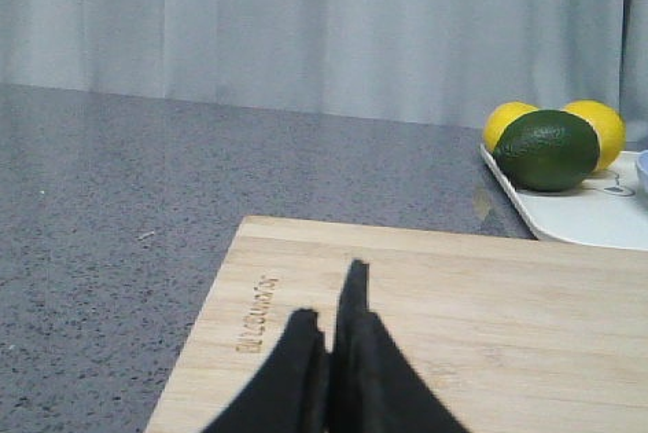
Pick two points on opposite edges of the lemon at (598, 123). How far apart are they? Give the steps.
True size ≈ 5.9 cm
Edges: (586, 100), (616, 157)
Size in pixels = √((616 - 586)² + (157 - 100)²) = 64 px
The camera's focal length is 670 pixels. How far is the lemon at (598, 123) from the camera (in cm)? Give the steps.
Depth = focal length × true size / size in pixels = 670 × 5.9 / 64 = 61.8 cm
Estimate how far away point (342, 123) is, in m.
0.748
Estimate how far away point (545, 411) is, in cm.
25.1
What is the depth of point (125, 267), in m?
0.368
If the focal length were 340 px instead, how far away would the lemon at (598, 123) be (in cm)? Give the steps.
Depth = focal length × true size / size in pixels = 340 × 5.9 / 64 = 31.3 cm
